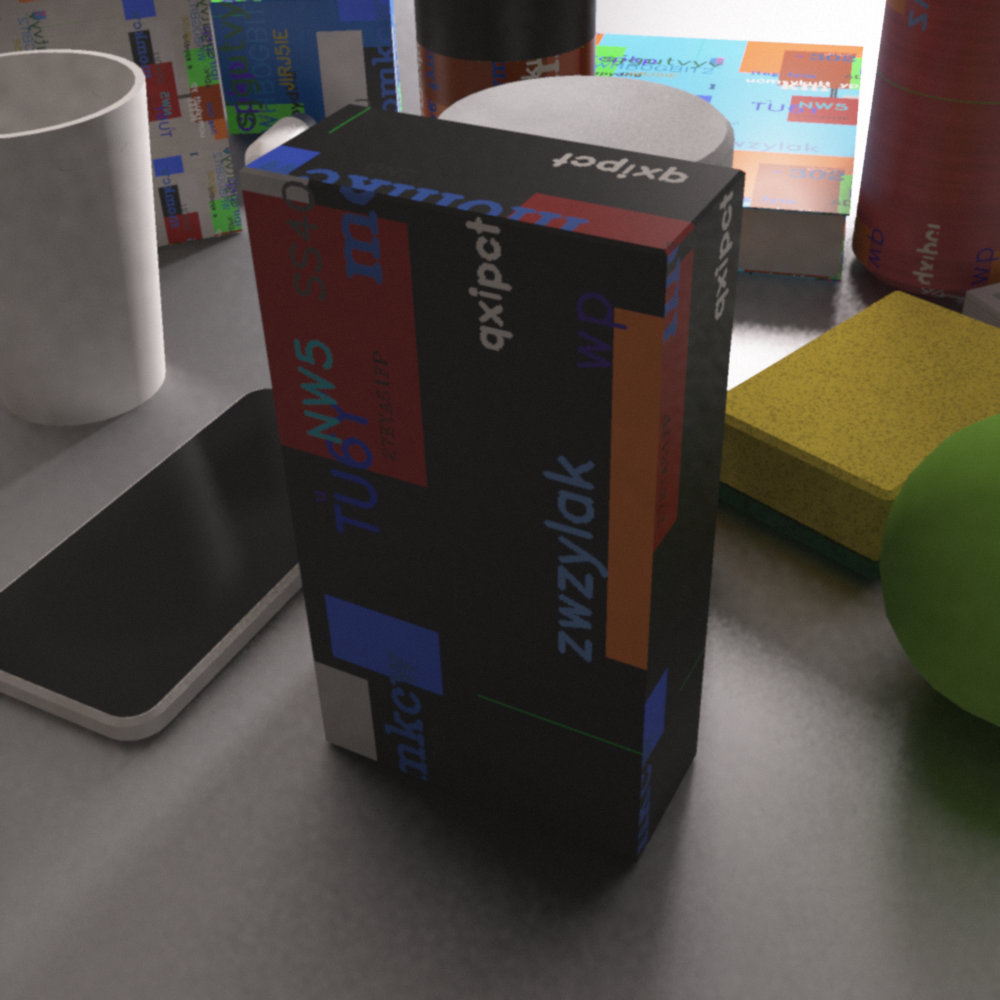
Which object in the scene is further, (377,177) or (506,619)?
(506,619)

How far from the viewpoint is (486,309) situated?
24.2 centimetres

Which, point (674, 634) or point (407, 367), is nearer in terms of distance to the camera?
point (407, 367)

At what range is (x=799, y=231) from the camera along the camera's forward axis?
0.534 m

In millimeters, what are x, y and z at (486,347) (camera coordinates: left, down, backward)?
(2, -28, -247)

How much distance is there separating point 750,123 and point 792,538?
0.881 ft

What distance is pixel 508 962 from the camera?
0.954 feet

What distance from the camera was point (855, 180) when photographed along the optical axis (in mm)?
621

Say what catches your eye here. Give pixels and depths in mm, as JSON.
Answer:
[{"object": "phone", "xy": [158, 583], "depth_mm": 386}, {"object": "cup", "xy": [76, 239], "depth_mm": 426}]

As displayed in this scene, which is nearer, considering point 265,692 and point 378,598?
point 378,598

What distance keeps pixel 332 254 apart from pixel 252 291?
12.09 inches

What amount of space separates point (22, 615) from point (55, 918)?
0.333 feet

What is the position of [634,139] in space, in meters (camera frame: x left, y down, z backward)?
(-0.032, -0.085, -0.315)

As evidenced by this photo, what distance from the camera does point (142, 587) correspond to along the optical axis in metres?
0.384

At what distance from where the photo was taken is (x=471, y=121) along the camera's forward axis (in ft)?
1.073

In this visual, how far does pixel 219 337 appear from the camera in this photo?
0.518 metres

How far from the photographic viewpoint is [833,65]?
0.662 m

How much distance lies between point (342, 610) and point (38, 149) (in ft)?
0.622
